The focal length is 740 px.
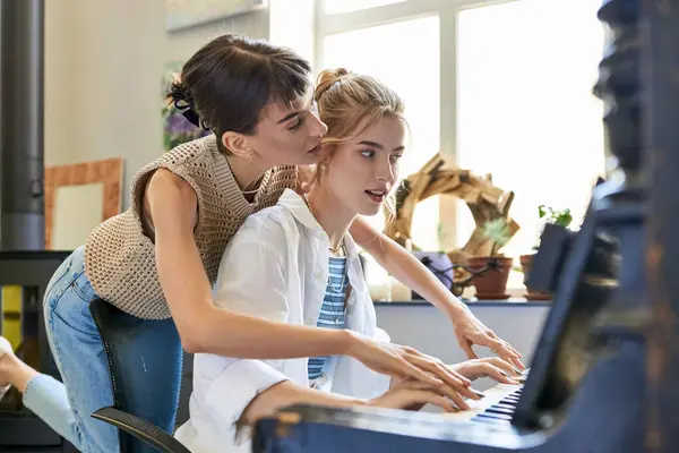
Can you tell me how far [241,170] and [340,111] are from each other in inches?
8.2

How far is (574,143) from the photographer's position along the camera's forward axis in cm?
255

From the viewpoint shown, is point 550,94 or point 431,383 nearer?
point 431,383

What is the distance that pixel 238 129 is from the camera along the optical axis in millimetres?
1260

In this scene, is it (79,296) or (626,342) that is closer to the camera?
(626,342)

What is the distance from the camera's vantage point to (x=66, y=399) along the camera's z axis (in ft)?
5.90

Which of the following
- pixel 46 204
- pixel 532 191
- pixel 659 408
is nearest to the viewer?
pixel 659 408

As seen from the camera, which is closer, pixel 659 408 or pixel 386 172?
pixel 659 408

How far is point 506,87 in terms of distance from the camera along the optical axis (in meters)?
2.69

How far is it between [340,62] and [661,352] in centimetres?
286

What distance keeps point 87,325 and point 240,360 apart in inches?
28.8

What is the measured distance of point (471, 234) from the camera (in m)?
2.53

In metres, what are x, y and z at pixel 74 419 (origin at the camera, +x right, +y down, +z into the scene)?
(-0.61, 0.45, 1.71)

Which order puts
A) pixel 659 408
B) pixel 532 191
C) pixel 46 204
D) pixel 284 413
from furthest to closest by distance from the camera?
1. pixel 46 204
2. pixel 532 191
3. pixel 284 413
4. pixel 659 408

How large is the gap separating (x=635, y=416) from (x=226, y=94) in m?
1.03

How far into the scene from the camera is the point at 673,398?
0.90 ft

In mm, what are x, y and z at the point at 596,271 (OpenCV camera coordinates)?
(135, 23, 386)

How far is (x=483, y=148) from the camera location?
2.71 metres

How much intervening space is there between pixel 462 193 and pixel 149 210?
143 centimetres

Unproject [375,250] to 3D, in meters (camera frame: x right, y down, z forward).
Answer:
(0.07, 0.05, 1.53)

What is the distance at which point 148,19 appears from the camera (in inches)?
125

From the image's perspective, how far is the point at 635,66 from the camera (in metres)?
0.31

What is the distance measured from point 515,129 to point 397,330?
0.87 metres
